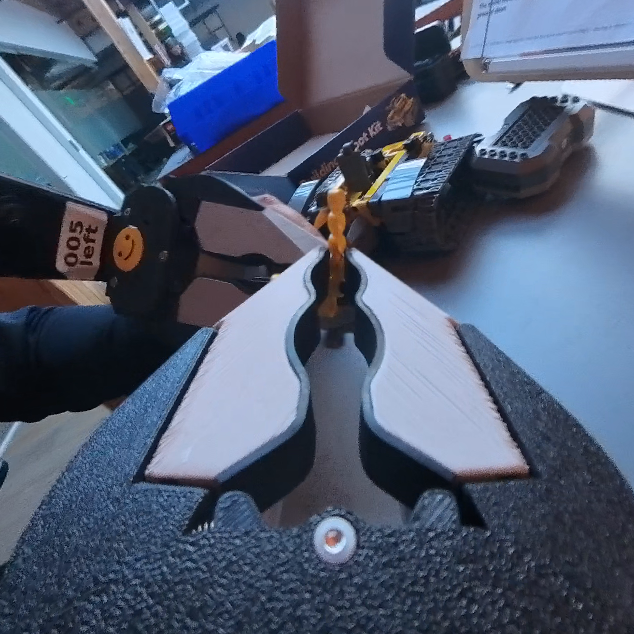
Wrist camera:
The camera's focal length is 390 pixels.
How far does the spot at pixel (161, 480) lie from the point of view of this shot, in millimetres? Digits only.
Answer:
67
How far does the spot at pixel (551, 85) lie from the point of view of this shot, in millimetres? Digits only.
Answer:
400
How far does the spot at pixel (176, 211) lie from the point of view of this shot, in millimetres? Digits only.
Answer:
208
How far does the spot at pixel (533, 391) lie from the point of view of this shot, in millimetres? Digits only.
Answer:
78
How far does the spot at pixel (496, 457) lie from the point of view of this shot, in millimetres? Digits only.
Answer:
67
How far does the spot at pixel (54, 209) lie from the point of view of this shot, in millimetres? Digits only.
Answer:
190
